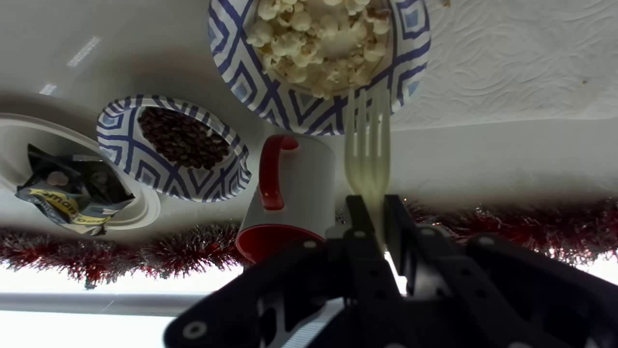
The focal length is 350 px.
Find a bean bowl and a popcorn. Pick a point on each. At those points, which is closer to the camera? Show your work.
Bean bowl: at (150, 166), depth ≈ 38.9 cm
Popcorn: at (295, 43), depth ≈ 25.3 cm
Comparison: 25.3 < 38.9
Closer to the camera: popcorn
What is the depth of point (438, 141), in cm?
33.7
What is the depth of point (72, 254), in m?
0.599
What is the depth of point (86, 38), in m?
0.298
